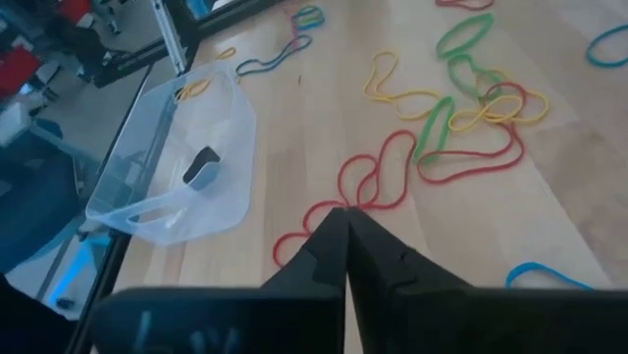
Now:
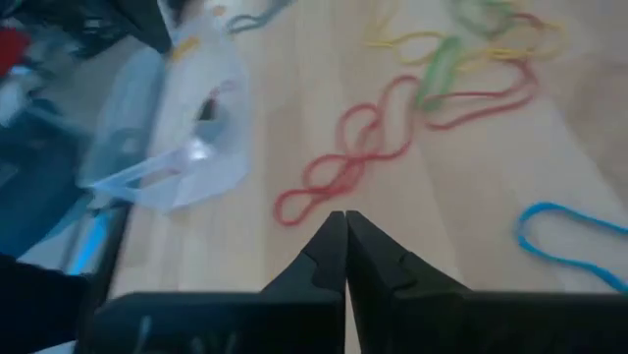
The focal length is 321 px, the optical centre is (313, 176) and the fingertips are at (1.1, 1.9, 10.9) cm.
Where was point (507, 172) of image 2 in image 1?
[497, 230]
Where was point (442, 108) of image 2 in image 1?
[437, 164]
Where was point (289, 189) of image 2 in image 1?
[289, 232]
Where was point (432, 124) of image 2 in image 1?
[427, 178]
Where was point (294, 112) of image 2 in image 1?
[296, 158]
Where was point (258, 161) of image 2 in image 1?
[259, 203]
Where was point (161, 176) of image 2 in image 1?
[162, 213]
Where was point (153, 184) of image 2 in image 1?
[154, 219]
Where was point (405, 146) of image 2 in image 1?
[402, 197]
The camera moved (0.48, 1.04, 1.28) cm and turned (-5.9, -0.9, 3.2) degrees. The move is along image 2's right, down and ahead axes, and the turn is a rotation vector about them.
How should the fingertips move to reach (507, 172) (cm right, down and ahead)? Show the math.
In image 1: (497, 230)
Lens distortion: small, but the point shifts too little to triangulate reliably
Depth by eye ≈ 21.1 cm
Right of the camera ≈ 12.9 cm
Down from the camera ≈ -0.3 cm
Offset = (right, down, depth) - fingertips = (12.9, -0.3, 21.1) - (1.1, 1.9, 10.9) = (11.8, -2.2, 10.2) cm
Between the fingers? no
